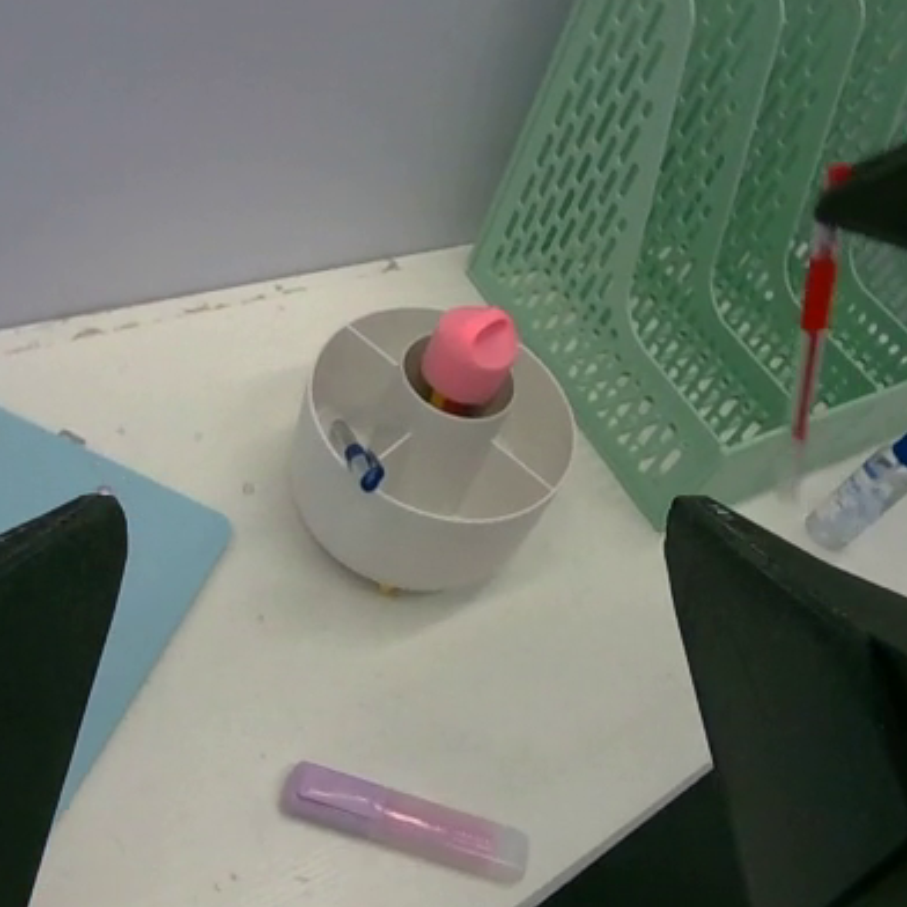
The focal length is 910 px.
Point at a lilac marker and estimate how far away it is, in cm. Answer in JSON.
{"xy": [332, 797], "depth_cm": 41.7}
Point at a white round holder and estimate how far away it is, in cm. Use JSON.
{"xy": [470, 484], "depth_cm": 49.4}
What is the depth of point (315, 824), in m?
0.417
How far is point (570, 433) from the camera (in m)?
0.495
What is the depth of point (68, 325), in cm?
56.8
